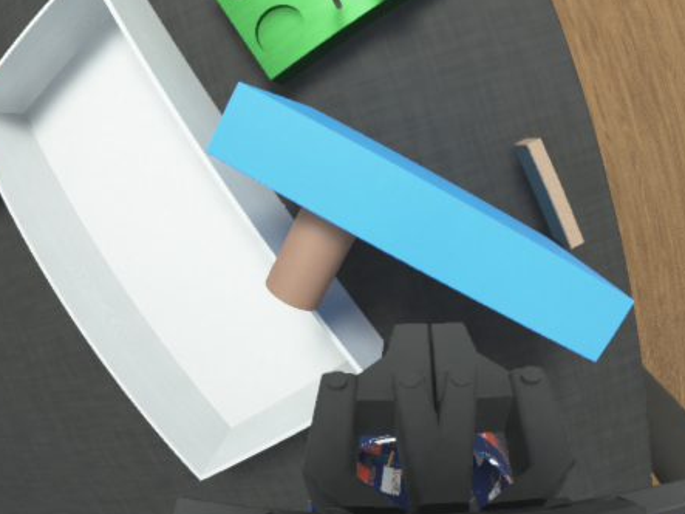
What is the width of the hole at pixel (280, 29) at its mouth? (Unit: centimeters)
3.6 centimetres
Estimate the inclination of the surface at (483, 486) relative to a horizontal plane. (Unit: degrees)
85°
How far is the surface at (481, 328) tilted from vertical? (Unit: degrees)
90°
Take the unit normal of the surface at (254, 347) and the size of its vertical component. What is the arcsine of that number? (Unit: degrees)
90°
